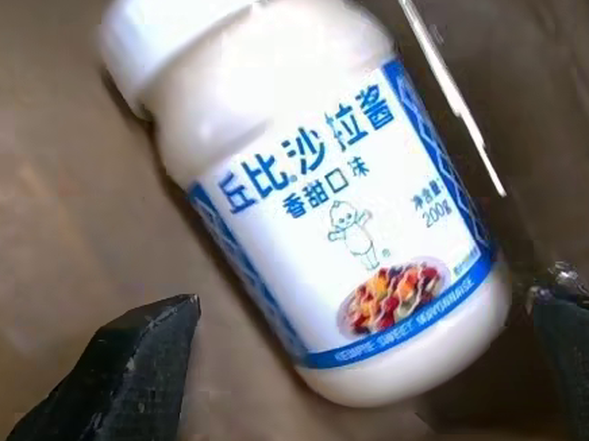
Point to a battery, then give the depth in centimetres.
This photo doesn't show any battery.
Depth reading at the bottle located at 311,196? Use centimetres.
9.9 centimetres.
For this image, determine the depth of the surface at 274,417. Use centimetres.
About 11.0 centimetres from the camera.
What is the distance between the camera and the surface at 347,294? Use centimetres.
Roughly 10.1 centimetres from the viewpoint.
